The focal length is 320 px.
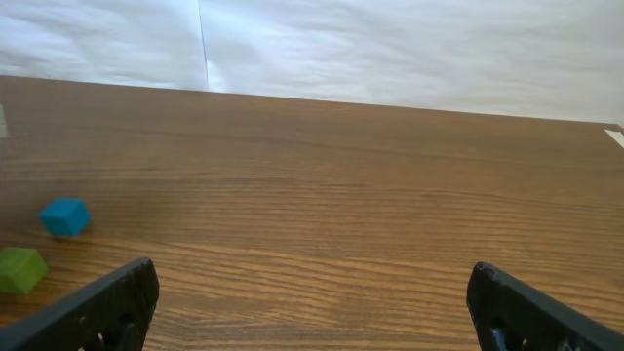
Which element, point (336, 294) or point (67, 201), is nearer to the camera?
point (336, 294)

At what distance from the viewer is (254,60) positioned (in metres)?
0.586

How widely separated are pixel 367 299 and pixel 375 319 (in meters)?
0.018

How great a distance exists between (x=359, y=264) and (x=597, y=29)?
22.23 inches

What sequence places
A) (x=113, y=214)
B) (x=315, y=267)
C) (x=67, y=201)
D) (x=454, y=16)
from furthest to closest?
(x=454, y=16), (x=113, y=214), (x=67, y=201), (x=315, y=267)

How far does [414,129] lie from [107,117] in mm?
509

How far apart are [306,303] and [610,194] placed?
0.438 m

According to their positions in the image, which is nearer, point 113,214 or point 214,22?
point 113,214

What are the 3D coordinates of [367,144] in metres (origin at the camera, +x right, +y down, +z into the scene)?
(0.086, -0.052, 0.490)

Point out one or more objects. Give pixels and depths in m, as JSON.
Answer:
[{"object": "blue cube", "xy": [64, 216], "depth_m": 0.305}]

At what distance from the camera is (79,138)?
0.460m

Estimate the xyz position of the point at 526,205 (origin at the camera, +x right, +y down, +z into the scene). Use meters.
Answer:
(0.267, 0.033, 0.392)

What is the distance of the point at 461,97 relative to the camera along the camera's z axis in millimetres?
598

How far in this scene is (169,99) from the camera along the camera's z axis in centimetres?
58.2

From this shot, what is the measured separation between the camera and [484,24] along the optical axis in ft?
1.710

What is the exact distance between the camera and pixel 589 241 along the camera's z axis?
0.348 m

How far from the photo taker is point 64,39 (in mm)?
587

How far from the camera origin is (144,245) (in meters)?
0.311
